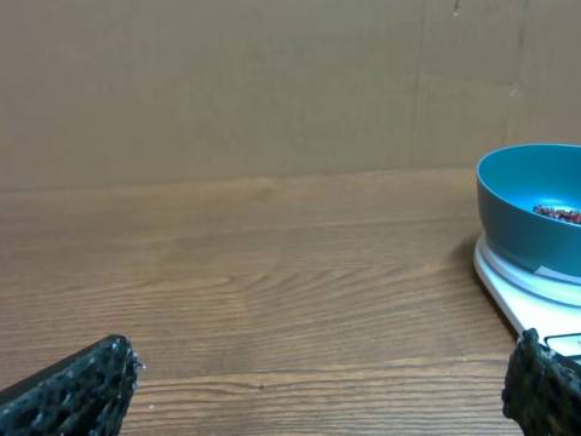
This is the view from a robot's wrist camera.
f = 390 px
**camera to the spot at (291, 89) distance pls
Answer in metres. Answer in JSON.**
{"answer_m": 0.562}

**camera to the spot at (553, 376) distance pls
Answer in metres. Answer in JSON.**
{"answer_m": 0.073}

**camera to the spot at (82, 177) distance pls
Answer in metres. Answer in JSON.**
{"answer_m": 0.635}

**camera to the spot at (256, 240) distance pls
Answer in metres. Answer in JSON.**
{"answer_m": 0.461}

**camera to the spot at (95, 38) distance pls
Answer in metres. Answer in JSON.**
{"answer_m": 0.537}

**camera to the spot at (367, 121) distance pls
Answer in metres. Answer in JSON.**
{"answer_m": 0.581}

